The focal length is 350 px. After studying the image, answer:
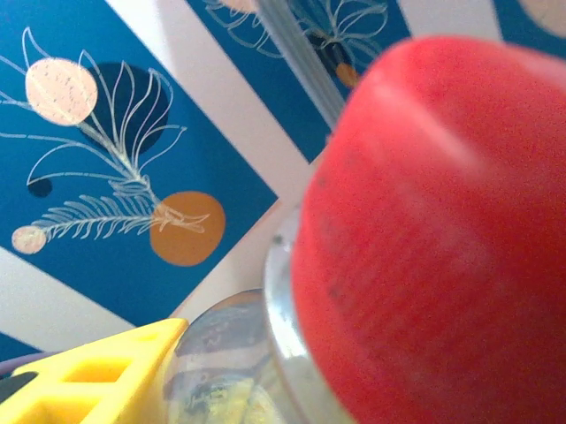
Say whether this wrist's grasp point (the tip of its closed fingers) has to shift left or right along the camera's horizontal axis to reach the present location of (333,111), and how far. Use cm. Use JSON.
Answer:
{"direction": "right", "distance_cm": 12.0}

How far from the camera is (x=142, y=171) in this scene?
2.128 ft

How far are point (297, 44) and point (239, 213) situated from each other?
1.219 ft

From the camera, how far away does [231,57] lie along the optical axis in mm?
674

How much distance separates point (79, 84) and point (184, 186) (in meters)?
0.247

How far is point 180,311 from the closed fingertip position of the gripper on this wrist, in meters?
0.722

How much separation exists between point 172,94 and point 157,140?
9.1cm

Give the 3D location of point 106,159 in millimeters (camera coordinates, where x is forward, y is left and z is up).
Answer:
(614, 311, 94)

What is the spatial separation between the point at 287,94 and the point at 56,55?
16.72 inches

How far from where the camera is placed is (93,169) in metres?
0.608

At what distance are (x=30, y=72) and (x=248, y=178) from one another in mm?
414

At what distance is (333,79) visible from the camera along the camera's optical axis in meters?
0.743

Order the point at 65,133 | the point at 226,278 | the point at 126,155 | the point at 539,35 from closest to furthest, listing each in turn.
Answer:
1. the point at 539,35
2. the point at 65,133
3. the point at 126,155
4. the point at 226,278

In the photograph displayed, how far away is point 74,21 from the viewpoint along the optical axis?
544mm

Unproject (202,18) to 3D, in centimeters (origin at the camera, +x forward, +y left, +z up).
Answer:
(63.2, 14.3, 35.6)

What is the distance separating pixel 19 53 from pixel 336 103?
58.7 cm

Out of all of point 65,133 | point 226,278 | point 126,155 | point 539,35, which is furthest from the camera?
point 226,278

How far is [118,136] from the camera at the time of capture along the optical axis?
0.614 m

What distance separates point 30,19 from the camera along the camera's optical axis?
1.702 feet

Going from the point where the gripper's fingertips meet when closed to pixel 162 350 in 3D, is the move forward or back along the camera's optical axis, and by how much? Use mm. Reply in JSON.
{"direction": "back", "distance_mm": 21}

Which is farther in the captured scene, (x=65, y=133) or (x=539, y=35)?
(x=65, y=133)

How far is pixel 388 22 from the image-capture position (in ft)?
1.718

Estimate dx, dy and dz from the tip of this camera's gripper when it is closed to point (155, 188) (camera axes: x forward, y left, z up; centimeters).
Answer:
(57.3, 24.4, 7.9)

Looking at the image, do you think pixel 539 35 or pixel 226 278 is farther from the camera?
pixel 226 278

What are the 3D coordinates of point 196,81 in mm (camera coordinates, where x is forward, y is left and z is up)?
(655, 160, 247)

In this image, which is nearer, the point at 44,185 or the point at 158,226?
the point at 44,185

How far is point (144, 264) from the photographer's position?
2.274 ft
